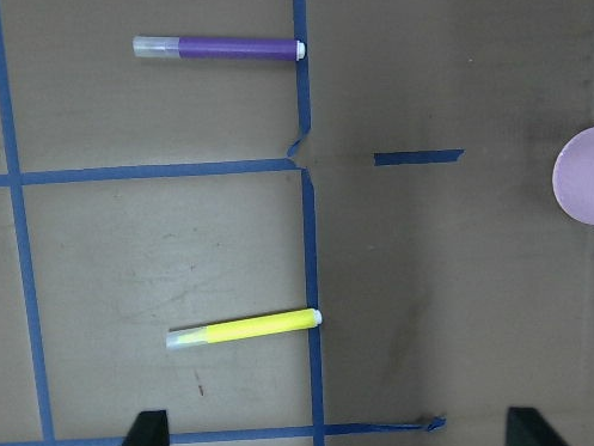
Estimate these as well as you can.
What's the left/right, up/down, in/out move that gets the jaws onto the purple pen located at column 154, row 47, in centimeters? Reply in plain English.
The gripper-frame move from the fingertips to the purple pen is 12.4 cm to the left, 16.0 cm up and 29.0 cm forward.
